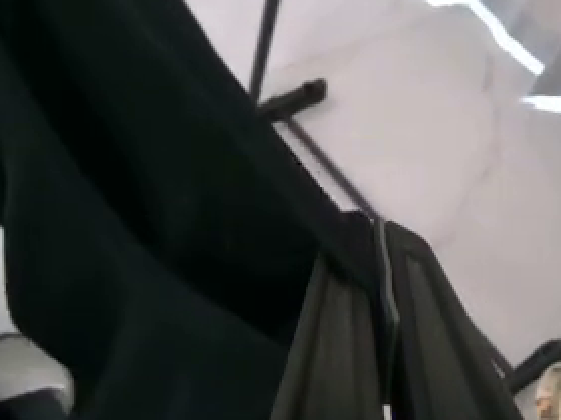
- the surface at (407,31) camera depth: 161 cm
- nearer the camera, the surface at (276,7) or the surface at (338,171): The surface at (276,7)
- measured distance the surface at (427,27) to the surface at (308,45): 33 cm
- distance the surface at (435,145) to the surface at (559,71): 37 cm
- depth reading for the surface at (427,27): 163 cm
